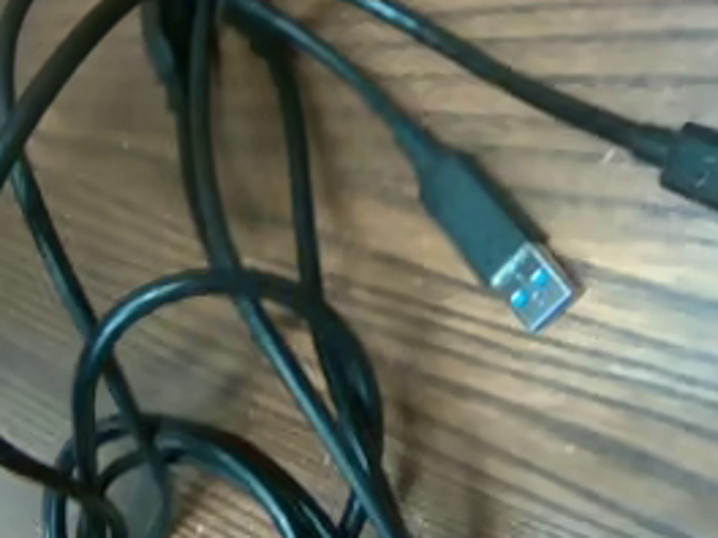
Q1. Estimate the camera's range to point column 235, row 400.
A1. Approx. 21.9 centimeters

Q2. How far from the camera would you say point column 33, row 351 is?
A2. Approx. 26.6 centimeters

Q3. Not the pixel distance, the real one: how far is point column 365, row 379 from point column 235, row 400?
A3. Approx. 5.2 centimeters

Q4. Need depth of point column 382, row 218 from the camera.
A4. Approx. 19.5 centimeters

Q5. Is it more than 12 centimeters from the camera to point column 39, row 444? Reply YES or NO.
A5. YES

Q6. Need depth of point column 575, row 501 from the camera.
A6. Approx. 16.9 centimeters

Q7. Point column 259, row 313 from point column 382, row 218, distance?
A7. Approx. 3.9 centimeters

